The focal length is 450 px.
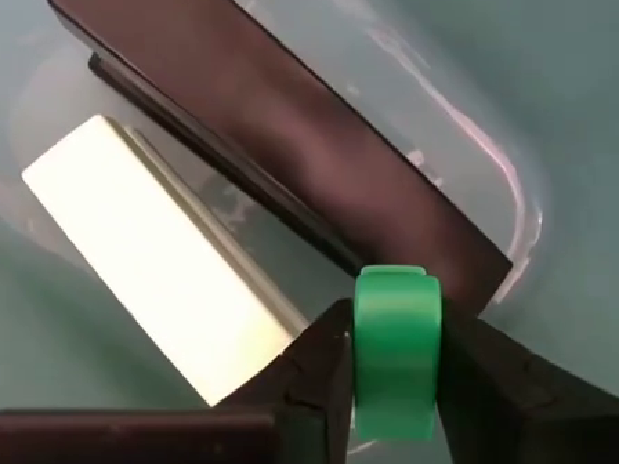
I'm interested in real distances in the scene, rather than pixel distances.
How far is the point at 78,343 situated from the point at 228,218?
0.222ft

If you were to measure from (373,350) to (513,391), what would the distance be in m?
0.031

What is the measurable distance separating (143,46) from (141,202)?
40mm

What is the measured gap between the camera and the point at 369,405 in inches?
3.54

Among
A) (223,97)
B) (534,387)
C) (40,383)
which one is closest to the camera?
(534,387)

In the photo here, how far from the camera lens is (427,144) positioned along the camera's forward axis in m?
0.175

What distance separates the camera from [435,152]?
0.175 metres

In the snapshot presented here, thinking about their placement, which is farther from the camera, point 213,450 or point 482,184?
point 482,184

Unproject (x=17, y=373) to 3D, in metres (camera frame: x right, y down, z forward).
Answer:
(-0.099, 0.048, 0.159)

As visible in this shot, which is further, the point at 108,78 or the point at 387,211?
the point at 108,78

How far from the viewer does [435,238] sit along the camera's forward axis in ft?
0.435

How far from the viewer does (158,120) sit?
0.162 meters

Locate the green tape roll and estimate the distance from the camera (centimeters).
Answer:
(395, 350), 8.6 centimeters

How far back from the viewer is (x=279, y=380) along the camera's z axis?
0.065 metres

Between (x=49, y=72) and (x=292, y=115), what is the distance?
9.9cm

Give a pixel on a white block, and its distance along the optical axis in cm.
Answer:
(151, 264), 12.1 cm

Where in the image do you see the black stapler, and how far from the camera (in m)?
[289,152], 0.121 m

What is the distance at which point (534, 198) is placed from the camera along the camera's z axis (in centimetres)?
17.8

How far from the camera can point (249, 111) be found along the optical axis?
0.118 metres

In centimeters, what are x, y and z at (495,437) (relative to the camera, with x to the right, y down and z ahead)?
(2.8, 3.1, 6.4)
